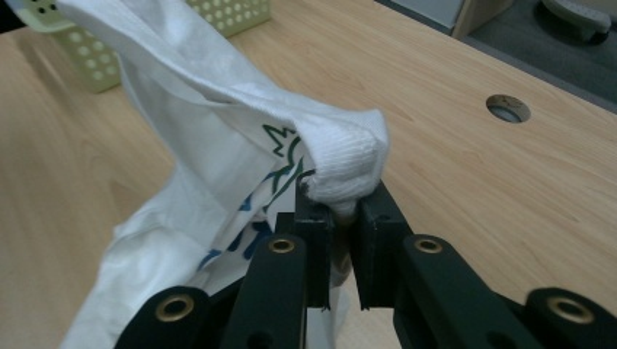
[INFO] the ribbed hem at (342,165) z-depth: 7.9 cm.
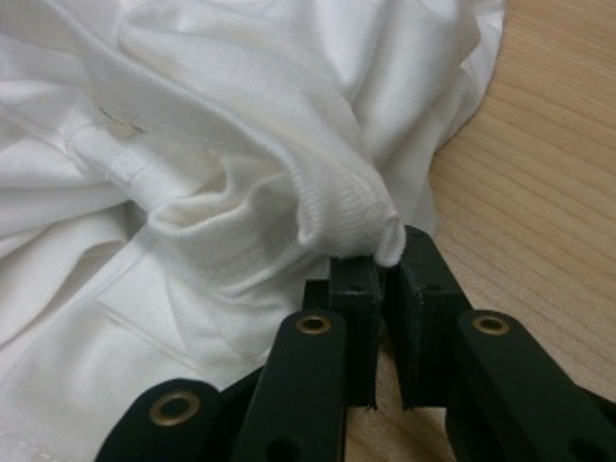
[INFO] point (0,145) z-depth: 12.6 cm.
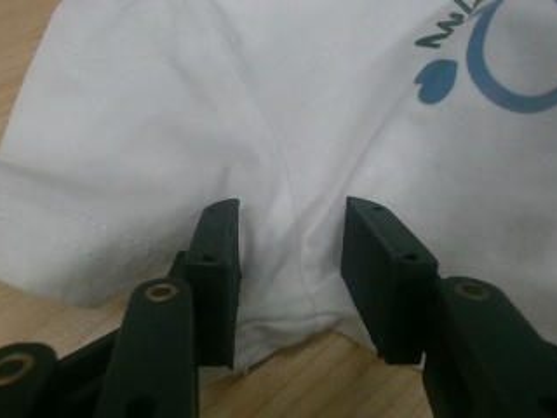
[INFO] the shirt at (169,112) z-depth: 11.0 cm.
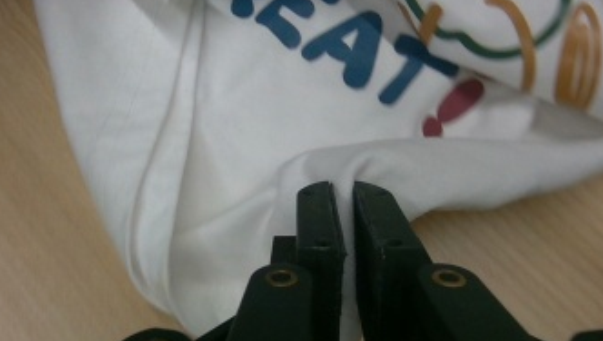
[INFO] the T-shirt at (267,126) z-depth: 14.9 cm.
